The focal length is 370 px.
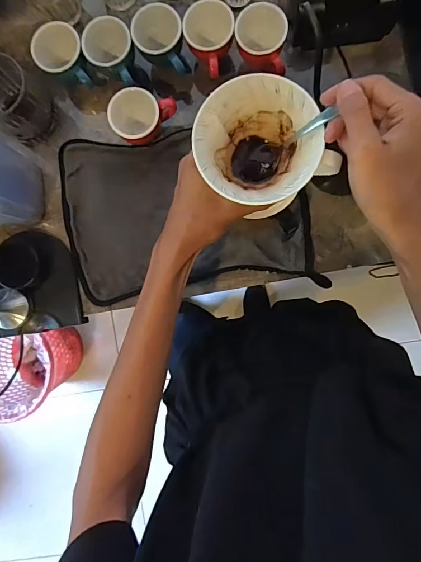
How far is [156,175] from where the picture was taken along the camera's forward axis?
50.2 cm

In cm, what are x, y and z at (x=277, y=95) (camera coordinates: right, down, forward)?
(6.0, -16.7, 32.9)

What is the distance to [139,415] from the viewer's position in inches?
13.94

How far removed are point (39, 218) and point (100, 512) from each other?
0.37 m

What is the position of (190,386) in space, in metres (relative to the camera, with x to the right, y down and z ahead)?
(-0.026, 0.136, 0.482)

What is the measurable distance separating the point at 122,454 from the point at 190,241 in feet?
0.67

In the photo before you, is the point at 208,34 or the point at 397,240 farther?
the point at 208,34

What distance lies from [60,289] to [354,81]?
1.414 feet

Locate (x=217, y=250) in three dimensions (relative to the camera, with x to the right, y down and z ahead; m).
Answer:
(0.010, -0.041, 0.505)

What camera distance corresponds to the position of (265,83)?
1.066ft

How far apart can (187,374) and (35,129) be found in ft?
1.25

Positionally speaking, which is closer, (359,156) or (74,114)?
(359,156)

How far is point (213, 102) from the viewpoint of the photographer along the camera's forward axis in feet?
1.06

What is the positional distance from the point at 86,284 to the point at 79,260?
3.5 cm

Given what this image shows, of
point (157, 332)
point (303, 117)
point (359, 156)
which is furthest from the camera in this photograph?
point (157, 332)

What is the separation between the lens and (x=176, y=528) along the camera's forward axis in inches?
11.00

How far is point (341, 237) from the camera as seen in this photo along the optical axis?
1.614 feet

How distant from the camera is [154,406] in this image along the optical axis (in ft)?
1.23

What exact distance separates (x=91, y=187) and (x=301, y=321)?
1.131ft

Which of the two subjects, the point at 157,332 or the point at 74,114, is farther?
the point at 74,114

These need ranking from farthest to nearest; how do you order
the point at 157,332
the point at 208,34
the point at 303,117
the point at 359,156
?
the point at 208,34, the point at 157,332, the point at 303,117, the point at 359,156

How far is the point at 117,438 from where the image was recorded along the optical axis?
1.113 ft

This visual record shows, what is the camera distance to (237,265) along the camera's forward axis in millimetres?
503
